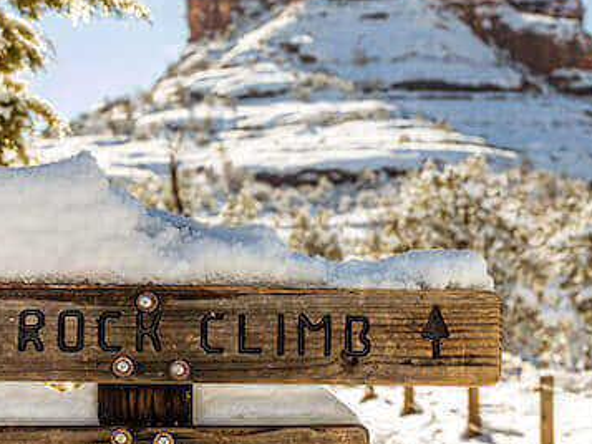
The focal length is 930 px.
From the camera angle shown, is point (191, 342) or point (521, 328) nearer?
point (191, 342)

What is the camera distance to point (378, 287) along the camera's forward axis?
2.21 meters

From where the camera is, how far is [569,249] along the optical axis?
27.5 m

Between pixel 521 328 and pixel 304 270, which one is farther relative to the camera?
pixel 521 328

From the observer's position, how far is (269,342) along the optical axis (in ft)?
7.21

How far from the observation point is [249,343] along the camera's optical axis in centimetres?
219

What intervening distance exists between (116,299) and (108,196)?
0.24 m

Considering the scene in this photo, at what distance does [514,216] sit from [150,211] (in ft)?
81.5

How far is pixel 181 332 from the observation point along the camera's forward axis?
2.18 meters

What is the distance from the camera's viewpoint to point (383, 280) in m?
2.22

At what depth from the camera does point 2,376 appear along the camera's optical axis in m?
2.17

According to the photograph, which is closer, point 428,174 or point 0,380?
point 0,380

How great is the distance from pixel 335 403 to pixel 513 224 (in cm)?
2417

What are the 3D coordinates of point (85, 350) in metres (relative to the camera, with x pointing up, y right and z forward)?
(-0.29, -0.47, 2.18)

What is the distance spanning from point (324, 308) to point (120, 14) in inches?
239

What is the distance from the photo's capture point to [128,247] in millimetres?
2197

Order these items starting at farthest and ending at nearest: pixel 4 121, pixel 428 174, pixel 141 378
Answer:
pixel 428 174
pixel 4 121
pixel 141 378

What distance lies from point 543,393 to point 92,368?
9159mm

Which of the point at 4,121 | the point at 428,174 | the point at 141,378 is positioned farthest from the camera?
the point at 428,174

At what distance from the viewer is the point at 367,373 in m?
2.20

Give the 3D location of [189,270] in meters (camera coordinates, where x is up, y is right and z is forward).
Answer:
(-0.11, -0.24, 2.20)

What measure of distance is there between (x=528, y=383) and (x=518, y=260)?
29.6 feet

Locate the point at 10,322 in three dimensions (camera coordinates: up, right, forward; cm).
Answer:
(-23, -65, 219)
